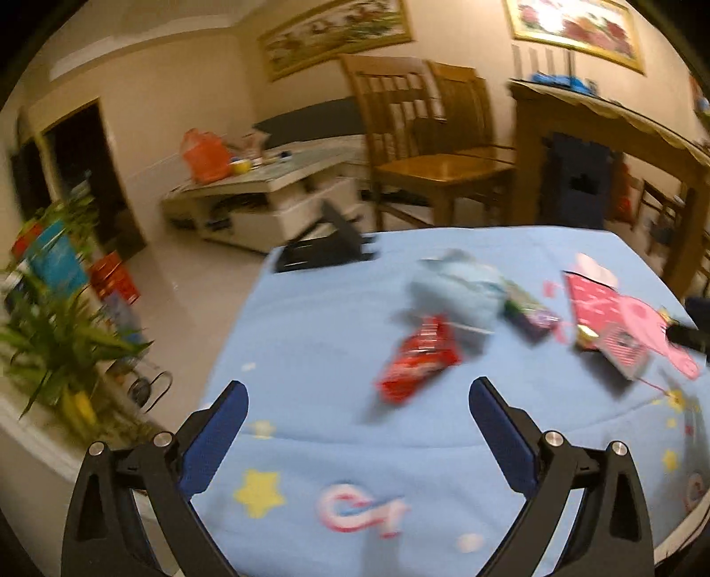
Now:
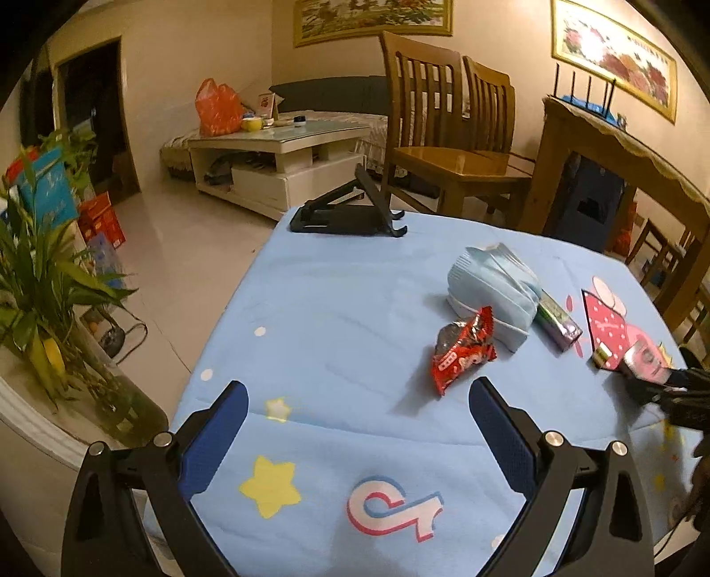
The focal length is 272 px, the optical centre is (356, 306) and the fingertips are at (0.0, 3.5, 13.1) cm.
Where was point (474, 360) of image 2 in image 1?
[430, 367]
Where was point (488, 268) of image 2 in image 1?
[442, 276]
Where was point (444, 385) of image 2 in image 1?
[402, 394]
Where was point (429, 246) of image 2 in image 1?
[396, 264]
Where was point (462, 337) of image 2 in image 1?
[408, 348]
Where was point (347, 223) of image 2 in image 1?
[322, 255]
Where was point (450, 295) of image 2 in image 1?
[412, 308]
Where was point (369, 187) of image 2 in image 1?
[333, 218]
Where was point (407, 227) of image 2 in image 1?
[375, 249]
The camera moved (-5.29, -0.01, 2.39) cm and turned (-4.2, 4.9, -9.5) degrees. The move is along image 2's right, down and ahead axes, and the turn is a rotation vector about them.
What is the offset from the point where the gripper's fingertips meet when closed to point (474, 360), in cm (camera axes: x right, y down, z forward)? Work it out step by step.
In image 1: (430, 367)
Lens distortion: too large to triangulate
Depth by eye ≈ 17.1 cm
Right of the camera ≈ 8.0 cm
Down from the camera ≈ 3.7 cm
From the fingertips = (right, down, depth) − fingertips = (8.0, 3.7, 17.1) − (0.0, 3.5, 13.1) = (8.0, 0.2, 4.0) cm
Would closing now pinch that exact spot? no
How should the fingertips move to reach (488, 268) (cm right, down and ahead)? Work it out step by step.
In image 1: (442, 276)
Lens distortion: too large to triangulate
Depth by eye ≈ 21.7 cm
Right of the camera ≈ 11.5 cm
Down from the camera ≈ -3.3 cm
From the fingertips = (right, down, depth) − fingertips = (11.5, -3.3, 21.7) − (0.0, 3.5, 13.1) = (11.5, -6.8, 8.6) cm
Would closing now pinch that exact spot? no
